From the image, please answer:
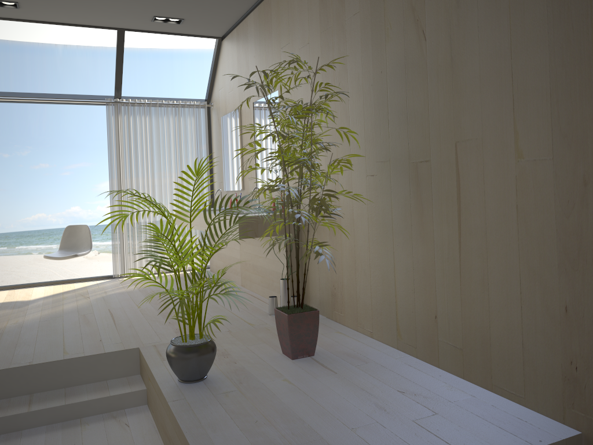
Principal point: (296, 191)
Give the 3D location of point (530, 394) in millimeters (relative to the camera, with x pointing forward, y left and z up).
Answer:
(2167, -988, -856)

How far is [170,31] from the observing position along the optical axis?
18.5 ft

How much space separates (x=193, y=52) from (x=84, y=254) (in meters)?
12.0

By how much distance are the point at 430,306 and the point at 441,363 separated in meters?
0.29

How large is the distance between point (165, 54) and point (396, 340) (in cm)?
1478

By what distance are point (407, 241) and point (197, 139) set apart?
408 centimetres

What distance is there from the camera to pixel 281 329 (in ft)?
9.77

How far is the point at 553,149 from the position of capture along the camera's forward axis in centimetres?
202

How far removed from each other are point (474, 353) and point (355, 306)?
1094mm

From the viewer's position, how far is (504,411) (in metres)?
2.16

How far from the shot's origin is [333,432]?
2030 millimetres

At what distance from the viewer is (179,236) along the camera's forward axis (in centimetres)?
252

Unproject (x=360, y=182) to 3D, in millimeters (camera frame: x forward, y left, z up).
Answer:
(3328, -415, 62)

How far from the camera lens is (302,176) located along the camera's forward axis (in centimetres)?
300

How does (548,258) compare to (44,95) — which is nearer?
(548,258)

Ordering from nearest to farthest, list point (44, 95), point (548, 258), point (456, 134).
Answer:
point (548, 258), point (456, 134), point (44, 95)

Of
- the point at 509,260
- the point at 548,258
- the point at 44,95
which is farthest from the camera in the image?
the point at 44,95

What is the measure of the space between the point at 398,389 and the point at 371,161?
1363 millimetres

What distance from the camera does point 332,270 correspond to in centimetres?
372

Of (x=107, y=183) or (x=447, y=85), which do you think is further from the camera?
(x=107, y=183)

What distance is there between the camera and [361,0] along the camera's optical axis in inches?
127

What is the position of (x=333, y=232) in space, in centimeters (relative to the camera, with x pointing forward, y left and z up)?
(369, -26, -29)

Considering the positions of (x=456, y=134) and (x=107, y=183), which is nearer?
(x=456, y=134)
